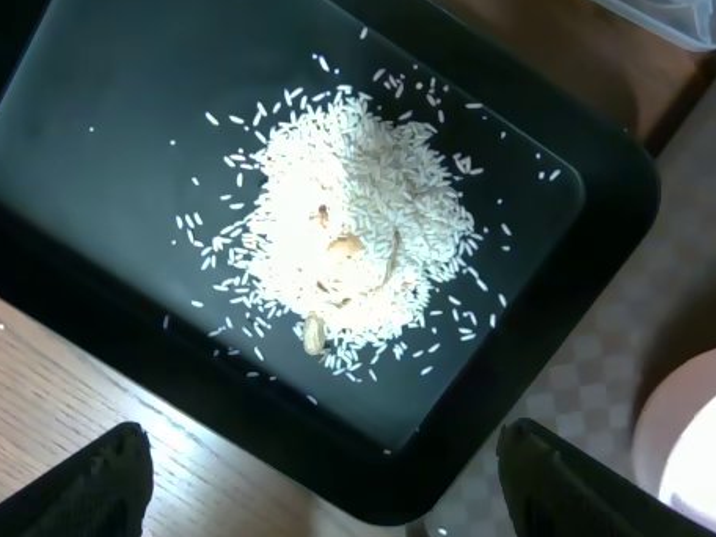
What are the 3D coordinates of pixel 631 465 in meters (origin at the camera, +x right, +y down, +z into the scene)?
(0.133, 0.096, 0.257)

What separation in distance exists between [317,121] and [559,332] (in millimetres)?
134

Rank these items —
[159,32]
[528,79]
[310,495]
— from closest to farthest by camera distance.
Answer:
[528,79], [159,32], [310,495]

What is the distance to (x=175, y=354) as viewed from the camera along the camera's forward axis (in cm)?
23.4

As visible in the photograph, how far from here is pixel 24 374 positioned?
0.803ft

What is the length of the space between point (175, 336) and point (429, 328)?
121mm

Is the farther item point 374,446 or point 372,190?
point 374,446

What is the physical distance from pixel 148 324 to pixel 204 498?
9.8cm

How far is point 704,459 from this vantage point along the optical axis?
0.824 feet

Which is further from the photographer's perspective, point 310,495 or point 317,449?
point 310,495

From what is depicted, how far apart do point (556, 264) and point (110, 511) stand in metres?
0.205

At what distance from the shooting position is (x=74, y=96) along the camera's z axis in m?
0.221

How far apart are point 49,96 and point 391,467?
0.237m

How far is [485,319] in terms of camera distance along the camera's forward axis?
24.3 cm

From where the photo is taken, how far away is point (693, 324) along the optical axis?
0.246 meters

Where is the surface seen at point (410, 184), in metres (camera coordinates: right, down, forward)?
(0.022, -0.037, 0.226)

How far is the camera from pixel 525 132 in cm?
22.8

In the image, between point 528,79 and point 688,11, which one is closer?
point 528,79

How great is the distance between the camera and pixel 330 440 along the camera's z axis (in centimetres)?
24.9

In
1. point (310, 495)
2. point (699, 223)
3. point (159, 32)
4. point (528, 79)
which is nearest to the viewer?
point (528, 79)

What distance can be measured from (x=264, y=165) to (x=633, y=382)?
0.200 meters

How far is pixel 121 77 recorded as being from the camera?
220 mm

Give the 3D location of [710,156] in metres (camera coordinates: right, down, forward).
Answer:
(0.154, -0.049, 0.233)
